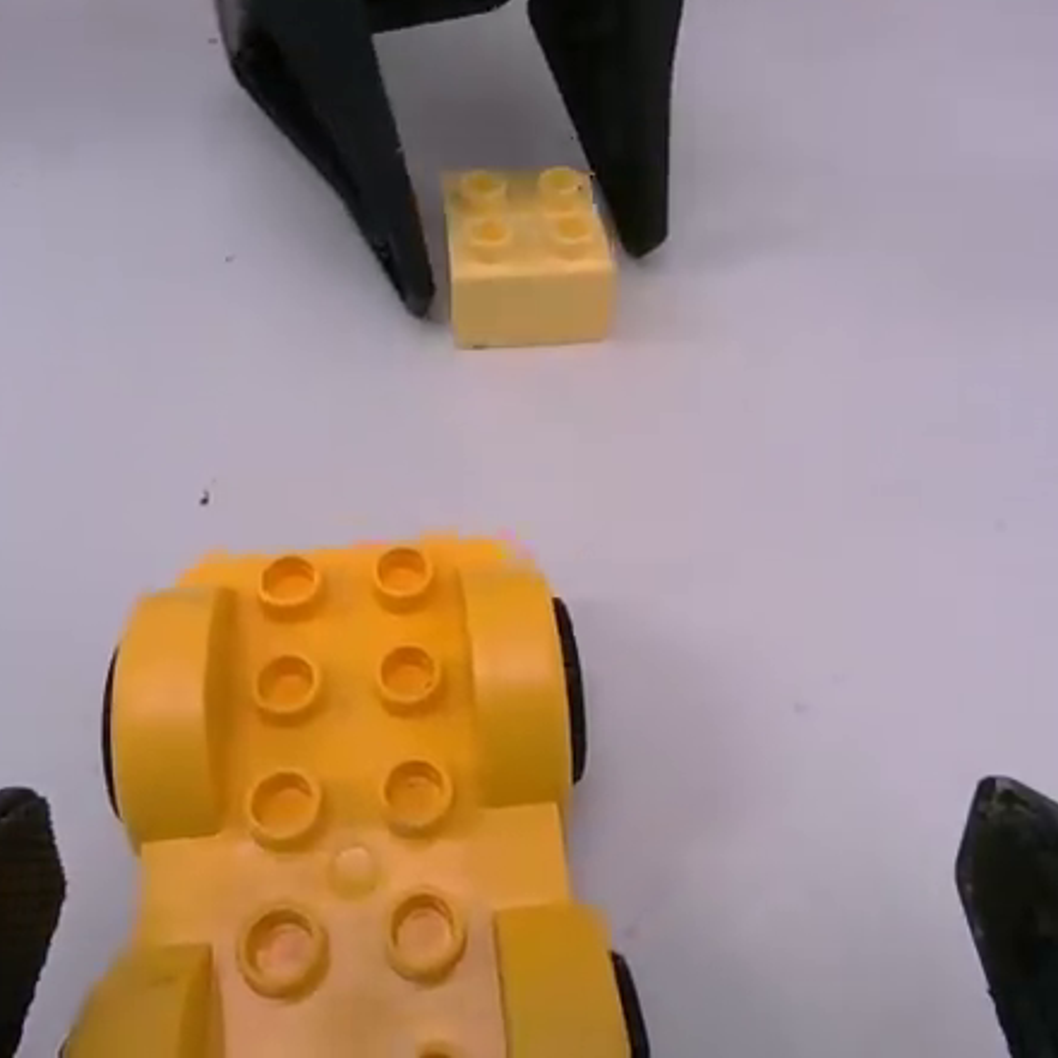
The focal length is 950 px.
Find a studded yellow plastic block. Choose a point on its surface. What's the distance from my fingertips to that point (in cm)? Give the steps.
Where the fingertips would meet: pixel (506, 838), depth ≈ 9.5 cm
Studded yellow plastic block: pixel (339, 723), depth ≈ 12.3 cm
Ahead = object depth - fingertip depth = 12.3 - 9.5 = 2.8 cm
Right of the fingertips ≈ -2.2 cm
Down from the fingertips ≈ -0.5 cm
Straight-line distance = √(ahead² + right² + down²) = √(2.8² + (-2.2)² + (-0.5)²) = 3.6 cm
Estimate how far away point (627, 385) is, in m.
0.19
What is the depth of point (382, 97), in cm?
17.5
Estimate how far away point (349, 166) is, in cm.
18.3
